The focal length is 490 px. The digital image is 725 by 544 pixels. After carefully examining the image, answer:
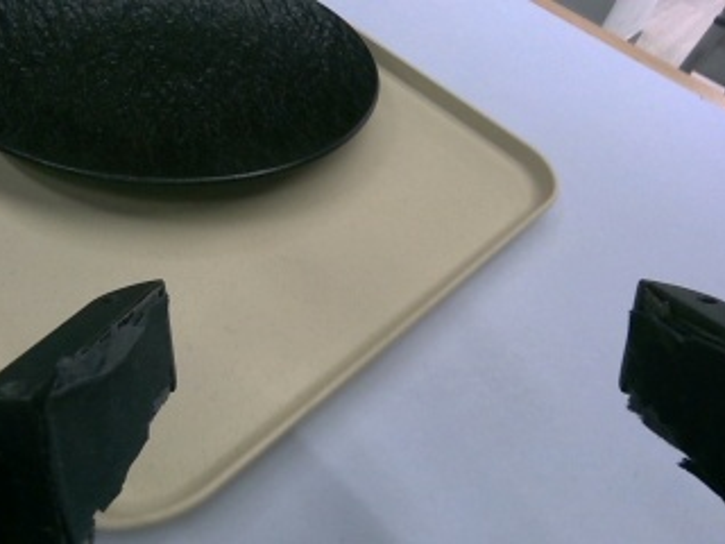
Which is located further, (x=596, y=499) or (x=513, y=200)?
(x=513, y=200)

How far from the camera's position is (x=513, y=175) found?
27.2 centimetres

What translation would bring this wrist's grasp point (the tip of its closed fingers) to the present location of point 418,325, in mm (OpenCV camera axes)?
(15, 15, 86)

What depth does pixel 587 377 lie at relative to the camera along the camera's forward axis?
202mm

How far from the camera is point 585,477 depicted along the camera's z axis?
0.571 feet

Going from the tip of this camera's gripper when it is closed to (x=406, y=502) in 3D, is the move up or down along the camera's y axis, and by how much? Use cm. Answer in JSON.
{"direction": "down", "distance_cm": 6.6}

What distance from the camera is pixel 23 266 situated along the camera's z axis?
0.177 m

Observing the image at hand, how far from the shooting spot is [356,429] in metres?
0.166

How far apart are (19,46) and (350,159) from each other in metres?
0.170

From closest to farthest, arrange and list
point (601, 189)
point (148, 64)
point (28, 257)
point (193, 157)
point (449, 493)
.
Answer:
point (449, 493), point (28, 257), point (193, 157), point (148, 64), point (601, 189)

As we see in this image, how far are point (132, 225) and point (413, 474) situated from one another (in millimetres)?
144

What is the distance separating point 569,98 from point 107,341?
0.363m

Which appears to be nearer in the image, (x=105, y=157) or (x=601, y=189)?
(x=105, y=157)

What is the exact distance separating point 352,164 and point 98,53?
0.473 feet

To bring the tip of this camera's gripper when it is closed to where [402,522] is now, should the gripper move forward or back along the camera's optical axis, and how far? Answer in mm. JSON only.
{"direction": "forward", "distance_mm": 38}

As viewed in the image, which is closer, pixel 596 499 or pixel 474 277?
pixel 596 499

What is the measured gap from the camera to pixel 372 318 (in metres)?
0.194

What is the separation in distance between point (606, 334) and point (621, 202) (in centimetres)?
10.2

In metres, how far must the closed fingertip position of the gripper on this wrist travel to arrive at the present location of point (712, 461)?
0.063

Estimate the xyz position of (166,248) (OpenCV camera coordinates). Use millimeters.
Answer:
(-78, -10, 195)

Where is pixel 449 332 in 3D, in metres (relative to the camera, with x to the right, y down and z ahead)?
(0.035, 0.024, 0.200)

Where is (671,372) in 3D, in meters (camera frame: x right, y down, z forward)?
(0.050, 0.016, 0.079)

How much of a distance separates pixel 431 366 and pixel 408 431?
2.9 cm

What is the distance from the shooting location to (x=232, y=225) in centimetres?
20.9

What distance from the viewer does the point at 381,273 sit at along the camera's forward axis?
21.0 cm

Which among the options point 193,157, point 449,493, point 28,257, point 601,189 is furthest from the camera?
point 601,189

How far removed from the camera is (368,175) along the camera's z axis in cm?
24.7
